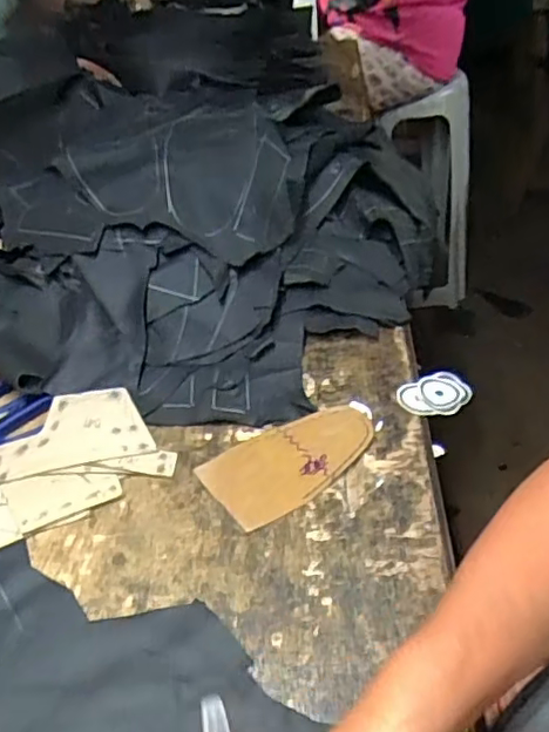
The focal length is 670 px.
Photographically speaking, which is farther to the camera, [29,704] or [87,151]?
[87,151]

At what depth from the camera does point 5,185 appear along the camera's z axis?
72.2 cm

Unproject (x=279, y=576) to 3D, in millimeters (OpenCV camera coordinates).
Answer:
(3, 142, 435)

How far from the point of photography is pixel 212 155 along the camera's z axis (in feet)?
2.250

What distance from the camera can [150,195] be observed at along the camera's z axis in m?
0.651

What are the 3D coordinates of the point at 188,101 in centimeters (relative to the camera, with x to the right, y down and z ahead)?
(-9.0, -27.1, 76.2)

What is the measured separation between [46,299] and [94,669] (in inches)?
14.65

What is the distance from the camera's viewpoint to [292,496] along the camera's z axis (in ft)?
1.608

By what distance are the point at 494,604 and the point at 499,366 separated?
160.0 centimetres

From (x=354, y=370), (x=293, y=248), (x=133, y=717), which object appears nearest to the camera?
(x=133, y=717)

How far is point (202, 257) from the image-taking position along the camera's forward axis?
638 millimetres

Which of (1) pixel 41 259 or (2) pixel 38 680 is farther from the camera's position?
(1) pixel 41 259

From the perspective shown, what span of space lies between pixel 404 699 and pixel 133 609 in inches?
8.42

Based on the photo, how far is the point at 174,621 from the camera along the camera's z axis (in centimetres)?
41.0

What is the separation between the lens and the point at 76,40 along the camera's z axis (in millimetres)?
935

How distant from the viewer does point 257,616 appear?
41.2 centimetres

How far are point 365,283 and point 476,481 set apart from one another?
950mm

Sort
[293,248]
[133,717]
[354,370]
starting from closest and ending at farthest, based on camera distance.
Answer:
[133,717] < [354,370] < [293,248]

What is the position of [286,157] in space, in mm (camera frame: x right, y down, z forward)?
(13, -200, 704)

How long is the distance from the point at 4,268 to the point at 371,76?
3.777 feet

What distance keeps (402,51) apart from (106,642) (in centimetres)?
151.3

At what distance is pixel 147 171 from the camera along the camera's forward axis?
665 mm

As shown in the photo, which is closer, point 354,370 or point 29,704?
point 29,704
